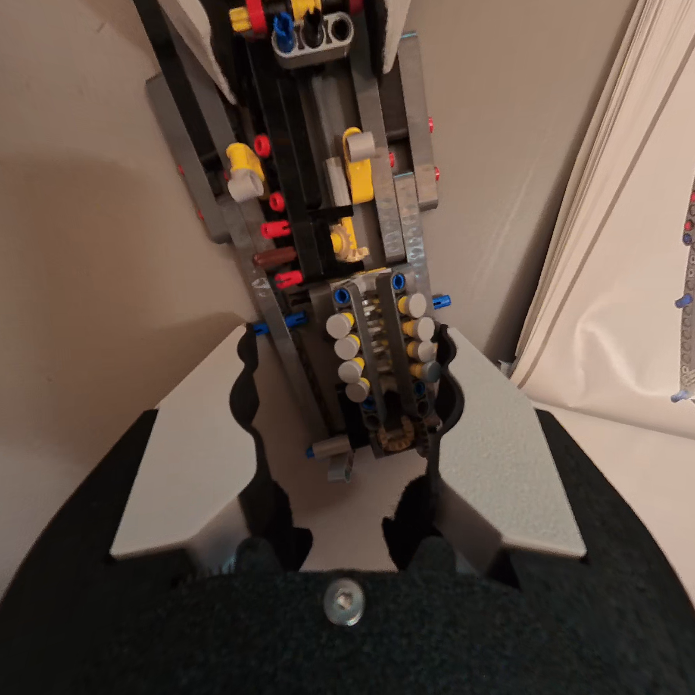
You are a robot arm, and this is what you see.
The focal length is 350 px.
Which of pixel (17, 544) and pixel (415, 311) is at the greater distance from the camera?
Pixel (17, 544), it's more distant.

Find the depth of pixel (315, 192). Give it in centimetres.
Looks like 12.0 cm.

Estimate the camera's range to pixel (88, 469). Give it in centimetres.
The camera is 17.1 cm from pixel (88, 469).

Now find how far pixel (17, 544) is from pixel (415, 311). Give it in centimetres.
I get 24.0 cm.

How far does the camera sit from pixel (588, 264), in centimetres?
That's 13.6 cm.

